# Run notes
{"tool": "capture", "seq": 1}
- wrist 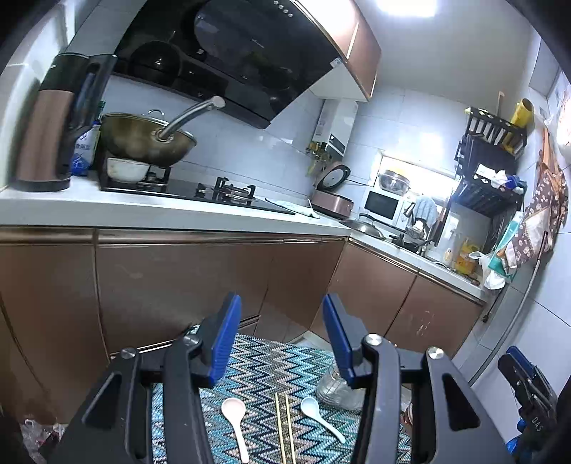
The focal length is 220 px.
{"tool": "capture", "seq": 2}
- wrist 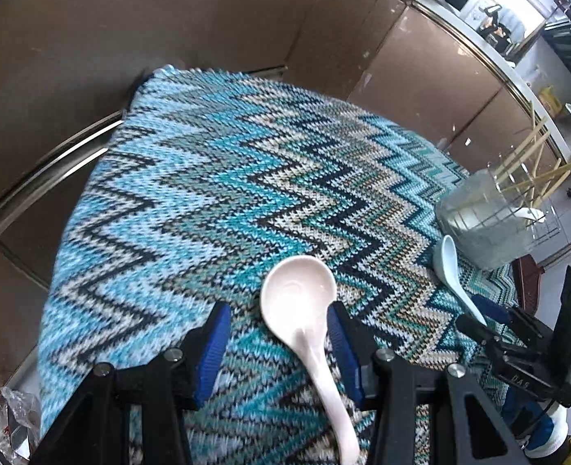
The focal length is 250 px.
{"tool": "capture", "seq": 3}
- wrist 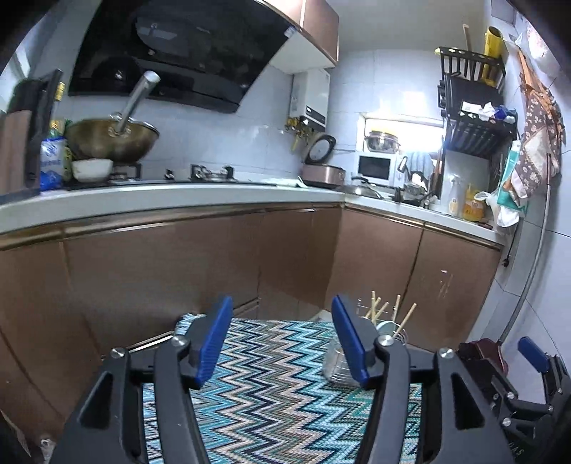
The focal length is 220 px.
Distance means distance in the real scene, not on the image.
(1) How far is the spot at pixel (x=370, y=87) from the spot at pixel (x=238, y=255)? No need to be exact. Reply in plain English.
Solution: From the spot at pixel (x=370, y=87) to the spot at pixel (x=238, y=255) it is 1706 millimeters.
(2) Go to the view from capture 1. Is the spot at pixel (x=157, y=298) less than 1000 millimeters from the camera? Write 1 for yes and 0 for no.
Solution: 1
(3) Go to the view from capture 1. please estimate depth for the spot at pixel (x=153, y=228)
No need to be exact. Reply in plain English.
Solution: Along the camera's viewing axis, the spot at pixel (x=153, y=228) is 374 millimeters out.
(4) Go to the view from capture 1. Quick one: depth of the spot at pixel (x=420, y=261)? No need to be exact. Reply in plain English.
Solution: By my estimate, the spot at pixel (x=420, y=261) is 959 millimeters from the camera.
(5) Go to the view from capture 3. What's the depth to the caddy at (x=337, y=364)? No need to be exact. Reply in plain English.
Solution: The caddy at (x=337, y=364) sits 360 millimeters from the camera.
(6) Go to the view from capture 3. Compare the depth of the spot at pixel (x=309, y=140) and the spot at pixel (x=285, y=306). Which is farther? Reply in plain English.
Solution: Comparing the spot at pixel (x=309, y=140) with the spot at pixel (x=285, y=306), the object at greater depth is the spot at pixel (x=309, y=140).
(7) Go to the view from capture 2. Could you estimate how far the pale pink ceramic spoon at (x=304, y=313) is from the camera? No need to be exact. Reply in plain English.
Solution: The camera is separated from the pale pink ceramic spoon at (x=304, y=313) by 144 millimeters.
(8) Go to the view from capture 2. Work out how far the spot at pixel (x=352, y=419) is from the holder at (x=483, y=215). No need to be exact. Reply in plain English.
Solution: From the spot at pixel (x=352, y=419) to the holder at (x=483, y=215) it is 232 millimeters.
